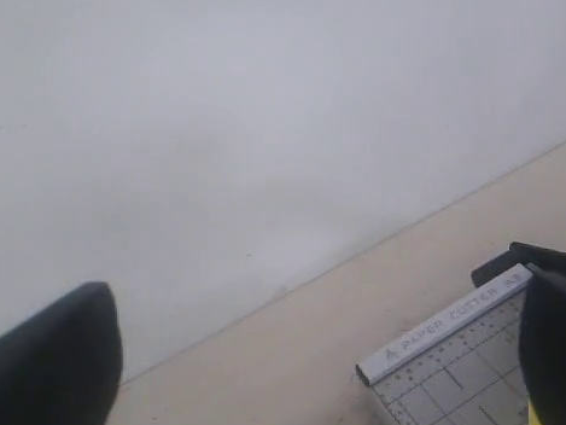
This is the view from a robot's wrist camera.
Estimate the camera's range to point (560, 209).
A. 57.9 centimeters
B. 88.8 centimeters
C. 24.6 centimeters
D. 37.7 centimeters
A. 57.9 centimeters
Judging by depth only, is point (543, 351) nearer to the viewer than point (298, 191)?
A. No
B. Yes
B. Yes
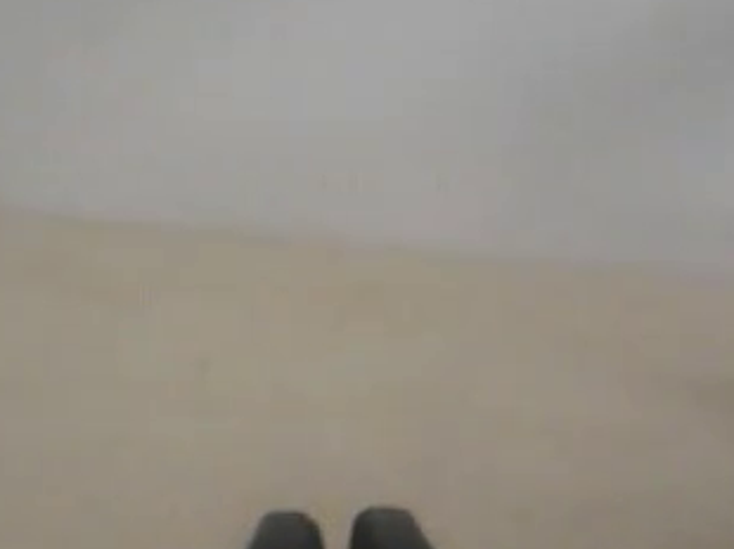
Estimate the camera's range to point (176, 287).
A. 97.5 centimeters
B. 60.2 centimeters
B. 60.2 centimeters
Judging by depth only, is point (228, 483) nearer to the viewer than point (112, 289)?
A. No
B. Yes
B. Yes
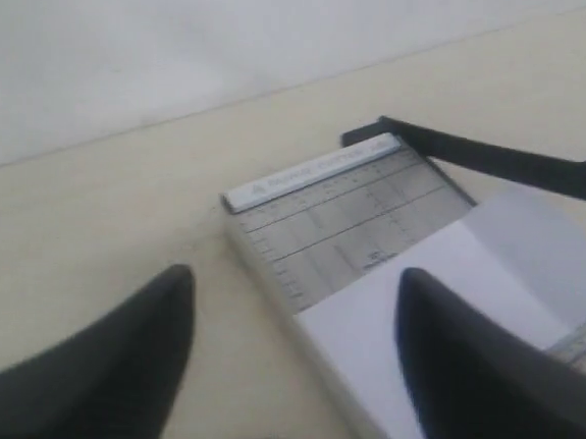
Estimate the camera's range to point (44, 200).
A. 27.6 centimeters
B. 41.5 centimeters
B. 41.5 centimeters
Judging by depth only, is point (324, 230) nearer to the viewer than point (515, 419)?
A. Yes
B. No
B. No
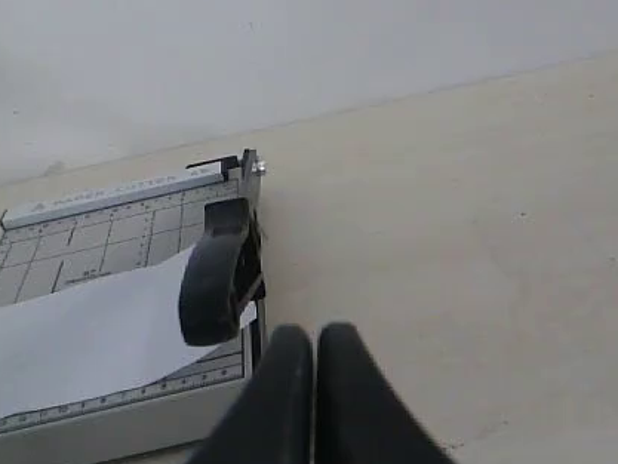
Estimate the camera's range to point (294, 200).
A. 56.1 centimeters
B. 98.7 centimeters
A. 56.1 centimeters
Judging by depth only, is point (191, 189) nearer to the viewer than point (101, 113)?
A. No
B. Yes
B. Yes
